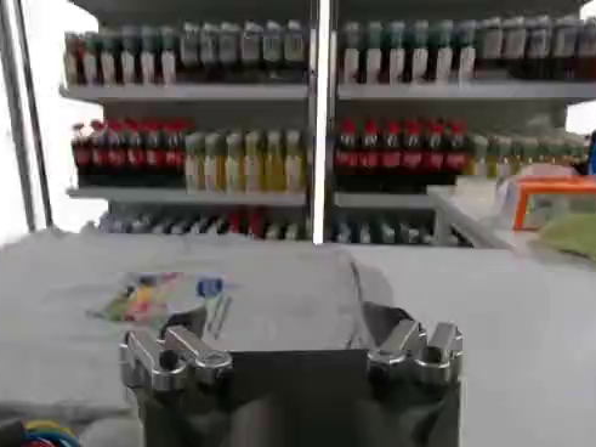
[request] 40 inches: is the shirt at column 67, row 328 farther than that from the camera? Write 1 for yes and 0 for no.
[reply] 0
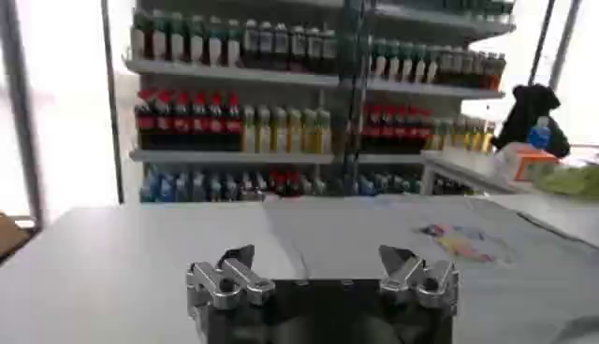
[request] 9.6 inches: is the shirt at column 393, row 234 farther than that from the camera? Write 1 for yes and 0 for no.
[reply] 1
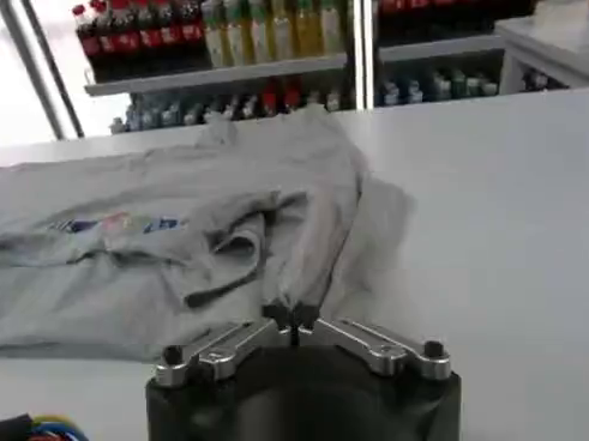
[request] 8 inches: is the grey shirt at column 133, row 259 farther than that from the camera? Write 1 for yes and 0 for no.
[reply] 1
